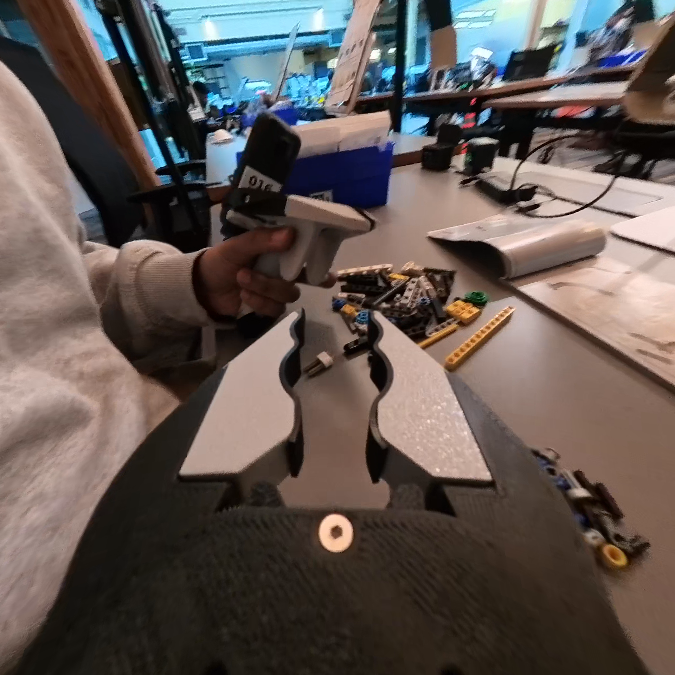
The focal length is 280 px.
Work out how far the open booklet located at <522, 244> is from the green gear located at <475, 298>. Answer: 87 mm
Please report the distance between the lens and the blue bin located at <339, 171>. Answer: 497 mm
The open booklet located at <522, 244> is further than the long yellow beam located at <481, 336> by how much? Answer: 62 mm
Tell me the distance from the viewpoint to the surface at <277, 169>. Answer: 279 mm
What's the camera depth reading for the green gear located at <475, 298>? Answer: 288 mm
